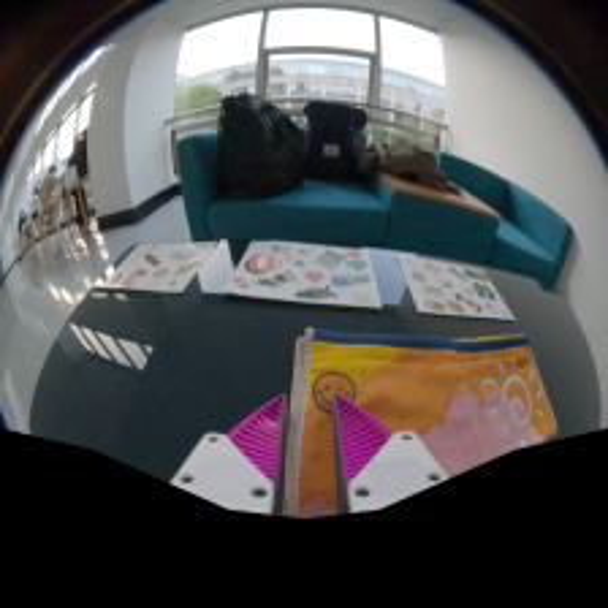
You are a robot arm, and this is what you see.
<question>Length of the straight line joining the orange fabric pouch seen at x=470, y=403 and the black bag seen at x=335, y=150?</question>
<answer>About 1064 millimetres</answer>
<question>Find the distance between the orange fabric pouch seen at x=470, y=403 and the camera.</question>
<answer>About 180 millimetres</answer>
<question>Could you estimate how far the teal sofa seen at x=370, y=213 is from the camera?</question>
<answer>About 680 millimetres</answer>
